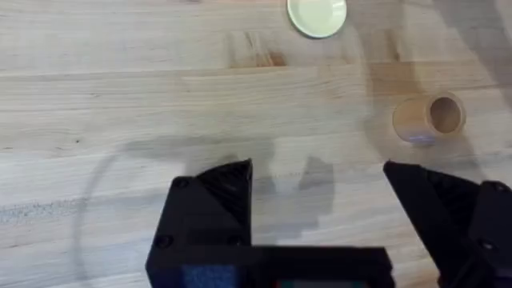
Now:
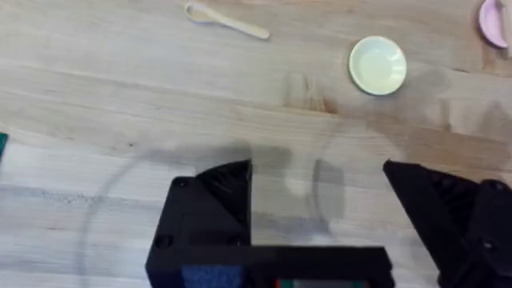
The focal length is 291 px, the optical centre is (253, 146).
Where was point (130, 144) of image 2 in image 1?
[77, 140]
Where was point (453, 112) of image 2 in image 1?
[399, 41]
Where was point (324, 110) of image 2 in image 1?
[272, 64]
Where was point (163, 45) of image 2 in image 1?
[85, 26]
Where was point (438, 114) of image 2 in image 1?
[385, 46]
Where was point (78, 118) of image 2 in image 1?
[10, 125]
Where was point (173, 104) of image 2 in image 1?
[112, 89]
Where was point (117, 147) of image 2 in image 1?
[62, 147]
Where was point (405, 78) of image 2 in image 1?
[346, 13]
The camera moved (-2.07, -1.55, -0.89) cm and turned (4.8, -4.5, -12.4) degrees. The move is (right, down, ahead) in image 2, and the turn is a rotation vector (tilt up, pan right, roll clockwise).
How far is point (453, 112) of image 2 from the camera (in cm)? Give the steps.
Same point in image 1: (399, 41)
Lens distortion: small
Without the rotation = (399, 41) rotated by (-4.8, 4.5, 12.4) degrees = (442, 100)
Disparity in y = 100 - 112 = -12 px
Pixels from centre = 100 - 146 = -46 px
Depth = (focal length * move down - pixels from centre * move ahead) / disparity = (291 * (-1.55) - (-46) * (-0.89)) / (-12) = (-451.05 - 40.94) / (-12) = -491.99 / (-12) = 41.0 cm
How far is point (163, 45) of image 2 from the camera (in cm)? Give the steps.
Same point in image 1: (85, 26)
Lens distortion: small
Without the rotation = (85, 26) rotated by (-4.8, 4.5, 12.4) degrees = (144, 29)
Disparity in x = 144 - 163 = -19 px
Pixels from centre = 144 - 253 = -109 px
Depth = (focal length * move right - pixels from centre * move ahead) / disparity = (291 * (-2.07) - (-109) * (-0.89)) / (-19) = (-602.37 - 97.01) / (-19) = -699.38 / (-19) = 36.8 cm
